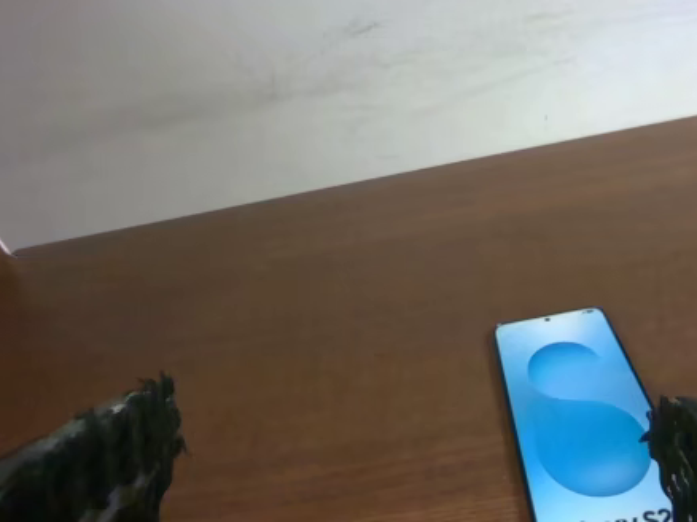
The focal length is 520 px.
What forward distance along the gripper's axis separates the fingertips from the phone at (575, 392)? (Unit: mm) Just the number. 156
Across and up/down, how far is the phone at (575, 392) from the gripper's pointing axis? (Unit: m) right by 0.086 and down by 0.138
